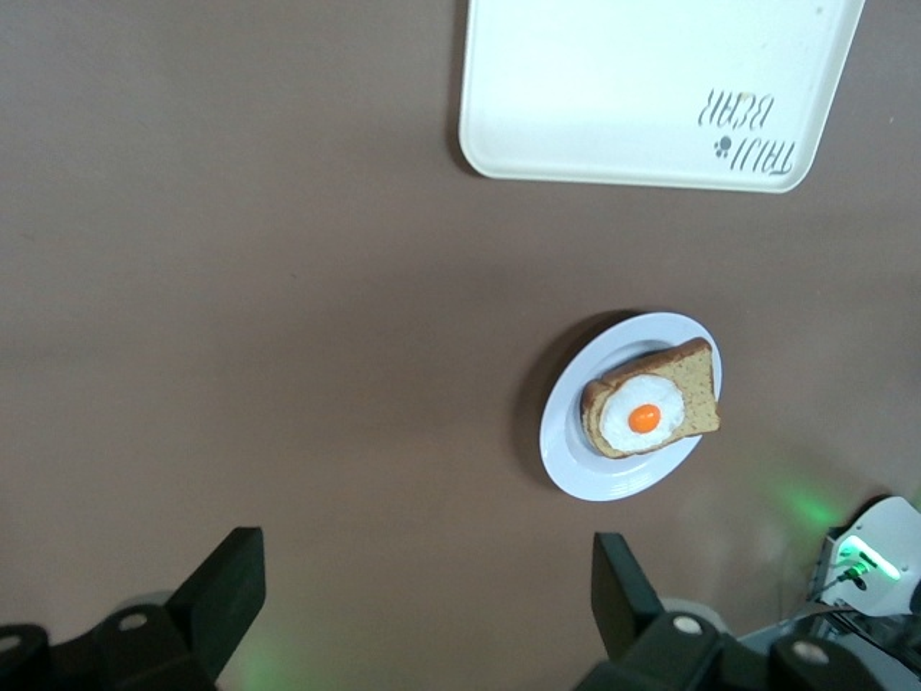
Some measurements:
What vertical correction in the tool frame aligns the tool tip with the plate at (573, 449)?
The gripper should go 7.7 cm down.
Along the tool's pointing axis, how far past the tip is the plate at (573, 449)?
It's 41.5 cm.
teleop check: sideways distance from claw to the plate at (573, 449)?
About 12.3 cm right.
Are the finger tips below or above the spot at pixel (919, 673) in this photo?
In the photo, the finger tips are above the spot at pixel (919, 673).
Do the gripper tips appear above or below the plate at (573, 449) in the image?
In the image, the gripper tips are below the plate at (573, 449).
